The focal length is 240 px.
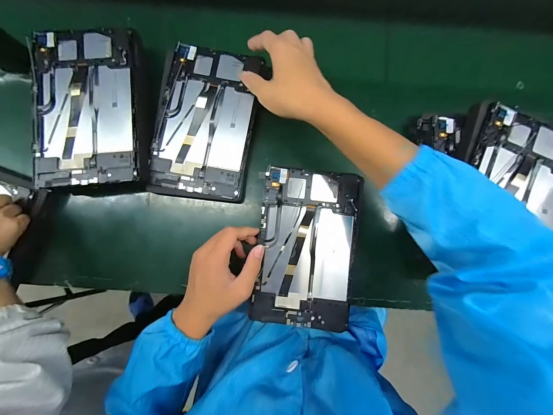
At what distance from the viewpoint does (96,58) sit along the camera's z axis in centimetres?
35.8

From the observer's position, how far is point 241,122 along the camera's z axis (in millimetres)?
382

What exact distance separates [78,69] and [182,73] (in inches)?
5.81

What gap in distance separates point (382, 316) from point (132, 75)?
0.708m

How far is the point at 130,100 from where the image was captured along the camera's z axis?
351 millimetres

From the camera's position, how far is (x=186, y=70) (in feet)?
1.276

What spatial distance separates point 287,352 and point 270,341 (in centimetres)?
3.8

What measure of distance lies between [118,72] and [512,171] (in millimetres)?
596

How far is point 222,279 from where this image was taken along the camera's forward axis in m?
0.315

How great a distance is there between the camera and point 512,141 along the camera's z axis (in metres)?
0.341

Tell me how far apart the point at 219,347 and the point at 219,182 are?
318 mm

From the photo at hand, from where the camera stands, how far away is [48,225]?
39.5 cm

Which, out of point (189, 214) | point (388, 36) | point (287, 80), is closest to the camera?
point (287, 80)

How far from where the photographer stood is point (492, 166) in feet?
1.099

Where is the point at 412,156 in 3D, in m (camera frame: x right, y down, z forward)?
(0.138, -0.052, 0.240)

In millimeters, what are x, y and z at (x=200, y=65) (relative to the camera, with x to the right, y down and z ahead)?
(-126, -236, 391)

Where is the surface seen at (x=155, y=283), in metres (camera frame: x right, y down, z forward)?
(-0.195, 0.123, 0.378)

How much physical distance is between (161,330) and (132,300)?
0.919 m

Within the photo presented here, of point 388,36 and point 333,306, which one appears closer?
point 333,306

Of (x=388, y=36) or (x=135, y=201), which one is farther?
(x=388, y=36)

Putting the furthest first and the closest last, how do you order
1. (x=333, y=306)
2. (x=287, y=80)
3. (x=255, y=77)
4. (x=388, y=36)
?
(x=388, y=36), (x=333, y=306), (x=255, y=77), (x=287, y=80)

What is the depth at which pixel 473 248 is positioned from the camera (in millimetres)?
211
